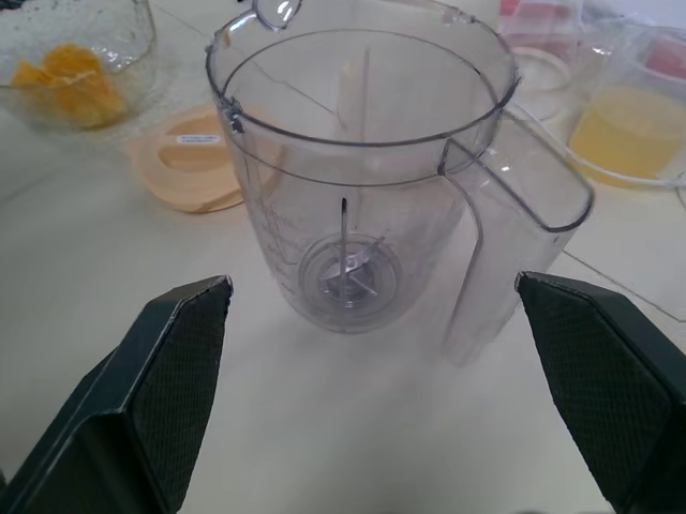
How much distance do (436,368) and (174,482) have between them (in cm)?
20.9

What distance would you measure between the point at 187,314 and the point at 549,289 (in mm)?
72

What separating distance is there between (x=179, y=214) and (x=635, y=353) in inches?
13.66

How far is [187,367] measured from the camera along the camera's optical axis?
7.2cm

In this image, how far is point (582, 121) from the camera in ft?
1.27

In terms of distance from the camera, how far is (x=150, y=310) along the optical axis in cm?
7.3

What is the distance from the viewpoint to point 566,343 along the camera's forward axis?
80mm

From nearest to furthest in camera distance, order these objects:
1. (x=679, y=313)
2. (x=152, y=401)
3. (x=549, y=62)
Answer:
(x=152, y=401), (x=679, y=313), (x=549, y=62)

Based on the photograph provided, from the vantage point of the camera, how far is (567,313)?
0.08 meters

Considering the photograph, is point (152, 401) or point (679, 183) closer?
point (152, 401)

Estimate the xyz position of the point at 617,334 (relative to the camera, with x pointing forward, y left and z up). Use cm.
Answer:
(6.6, -4.4, -1.2)

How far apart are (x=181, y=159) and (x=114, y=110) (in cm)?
11.7

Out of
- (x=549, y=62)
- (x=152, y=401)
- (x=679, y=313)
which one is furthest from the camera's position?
(x=549, y=62)

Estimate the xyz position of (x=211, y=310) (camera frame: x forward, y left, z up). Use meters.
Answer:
(0.085, 0.026, -0.011)

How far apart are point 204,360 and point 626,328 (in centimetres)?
7.4

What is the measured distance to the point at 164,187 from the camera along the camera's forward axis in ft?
1.14

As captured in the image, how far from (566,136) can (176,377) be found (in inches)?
17.73

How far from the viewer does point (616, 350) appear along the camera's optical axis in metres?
0.07

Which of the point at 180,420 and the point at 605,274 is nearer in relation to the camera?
the point at 180,420

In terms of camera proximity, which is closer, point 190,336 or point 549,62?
point 190,336

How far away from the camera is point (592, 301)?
74 millimetres

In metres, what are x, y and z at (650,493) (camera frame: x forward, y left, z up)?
(0.060, -0.045, -0.034)

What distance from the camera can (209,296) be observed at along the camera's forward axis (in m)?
0.08
